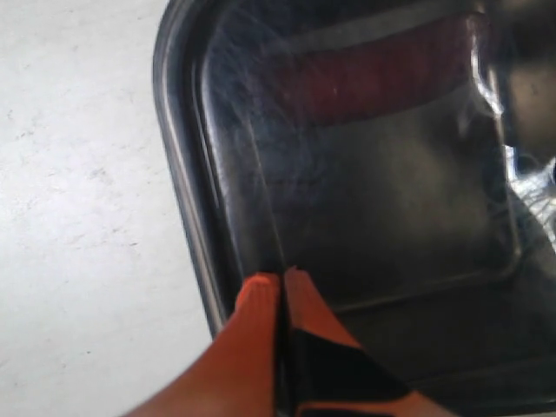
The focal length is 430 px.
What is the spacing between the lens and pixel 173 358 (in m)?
0.193

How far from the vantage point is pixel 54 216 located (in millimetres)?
179

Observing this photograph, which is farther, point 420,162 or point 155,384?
point 155,384

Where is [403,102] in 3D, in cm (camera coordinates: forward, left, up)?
(16.5, -4.9, 3.3)

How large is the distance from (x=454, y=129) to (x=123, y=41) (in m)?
0.132

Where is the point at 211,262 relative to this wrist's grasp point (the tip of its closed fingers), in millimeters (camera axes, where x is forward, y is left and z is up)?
(51, 28, 2)

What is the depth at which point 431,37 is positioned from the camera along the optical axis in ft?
0.525

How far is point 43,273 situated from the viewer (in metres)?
0.185

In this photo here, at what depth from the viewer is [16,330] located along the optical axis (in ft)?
0.625

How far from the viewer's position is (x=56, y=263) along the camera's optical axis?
18.4cm

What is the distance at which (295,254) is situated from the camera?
0.177 meters

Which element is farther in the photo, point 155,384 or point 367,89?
point 155,384

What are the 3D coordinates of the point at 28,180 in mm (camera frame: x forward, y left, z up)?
(176, 101, 4)

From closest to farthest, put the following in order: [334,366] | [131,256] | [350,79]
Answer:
1. [334,366]
2. [350,79]
3. [131,256]

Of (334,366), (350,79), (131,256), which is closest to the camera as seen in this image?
(334,366)

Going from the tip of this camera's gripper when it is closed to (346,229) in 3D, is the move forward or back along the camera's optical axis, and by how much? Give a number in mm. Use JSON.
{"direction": "forward", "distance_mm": 56}

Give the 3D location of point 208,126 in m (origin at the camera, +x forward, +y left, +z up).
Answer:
(0.167, 0.027, 0.025)

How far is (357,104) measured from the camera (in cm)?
16.4

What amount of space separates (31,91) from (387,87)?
138 millimetres

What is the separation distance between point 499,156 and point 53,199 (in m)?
0.180

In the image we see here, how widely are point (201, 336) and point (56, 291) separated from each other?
0.065 m

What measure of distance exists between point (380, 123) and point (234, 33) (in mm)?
65

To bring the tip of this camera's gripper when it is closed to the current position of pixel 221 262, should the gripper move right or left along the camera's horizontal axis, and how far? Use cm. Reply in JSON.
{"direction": "left", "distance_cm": 2.4}

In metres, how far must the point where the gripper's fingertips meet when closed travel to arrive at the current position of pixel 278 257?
0.058

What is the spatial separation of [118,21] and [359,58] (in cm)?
9.2

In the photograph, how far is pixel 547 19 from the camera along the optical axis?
148mm

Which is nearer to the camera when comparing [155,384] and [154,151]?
[154,151]
